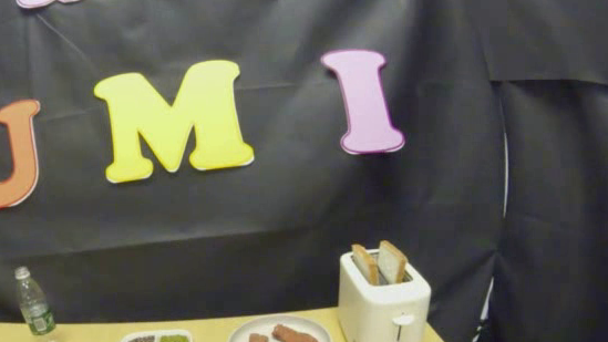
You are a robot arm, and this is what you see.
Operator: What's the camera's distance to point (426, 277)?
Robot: That's 0.93 metres.
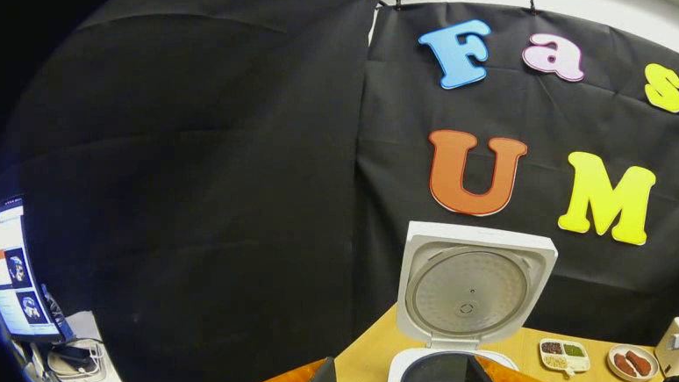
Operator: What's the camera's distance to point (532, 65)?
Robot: That's 0.70 metres.
